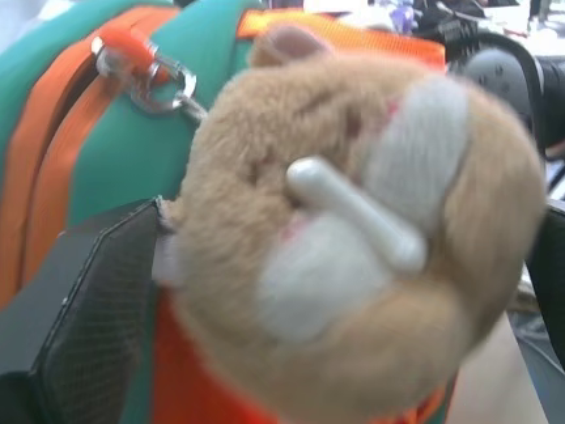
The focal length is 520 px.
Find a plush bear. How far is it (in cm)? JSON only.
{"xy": [353, 217], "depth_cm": 8.3}
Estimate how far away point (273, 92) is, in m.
0.10
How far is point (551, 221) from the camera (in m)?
0.09
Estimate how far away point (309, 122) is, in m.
0.09
